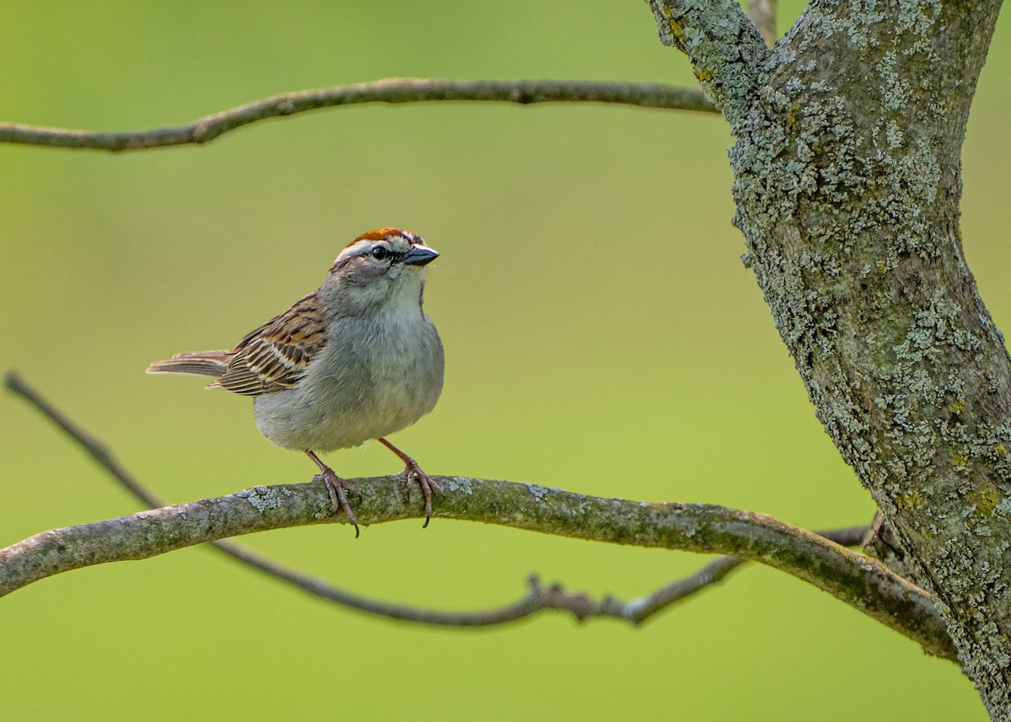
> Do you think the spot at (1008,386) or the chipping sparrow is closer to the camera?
the spot at (1008,386)
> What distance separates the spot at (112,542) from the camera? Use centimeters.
approximately 33.1 centimeters
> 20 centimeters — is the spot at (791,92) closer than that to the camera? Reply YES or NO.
NO
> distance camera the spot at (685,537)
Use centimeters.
approximately 36.8 centimeters
